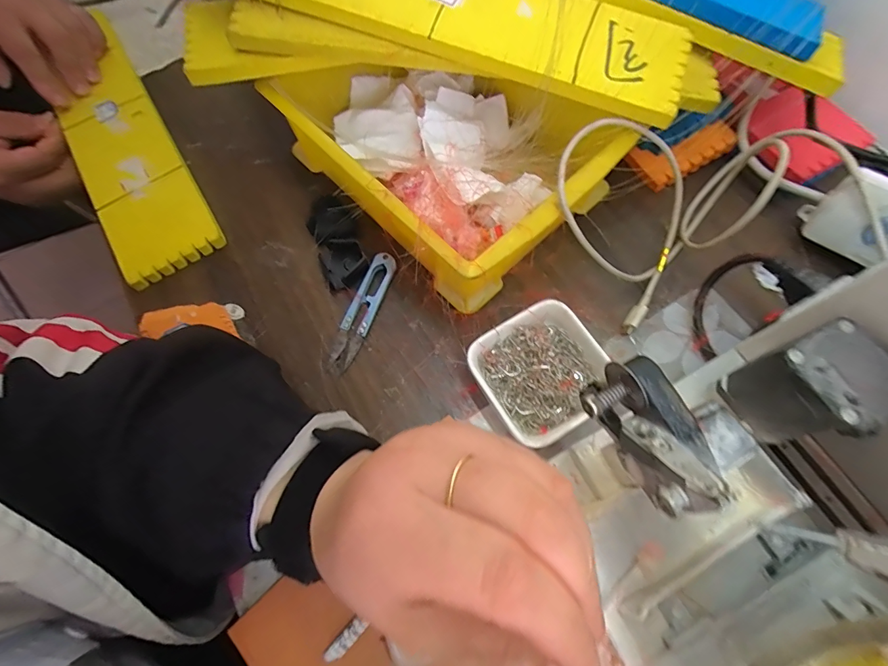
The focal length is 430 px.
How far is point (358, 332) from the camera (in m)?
0.326
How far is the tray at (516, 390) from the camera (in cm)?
29.5
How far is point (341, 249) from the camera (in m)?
0.332
